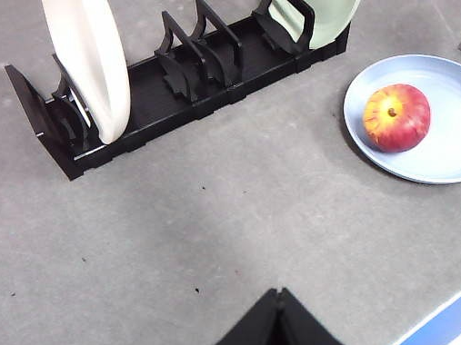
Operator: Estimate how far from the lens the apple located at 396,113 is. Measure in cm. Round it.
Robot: 45 cm.
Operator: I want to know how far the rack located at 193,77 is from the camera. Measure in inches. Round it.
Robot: 21 in.
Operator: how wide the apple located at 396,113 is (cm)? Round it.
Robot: 7 cm.
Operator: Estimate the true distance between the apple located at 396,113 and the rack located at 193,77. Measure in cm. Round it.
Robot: 26 cm.
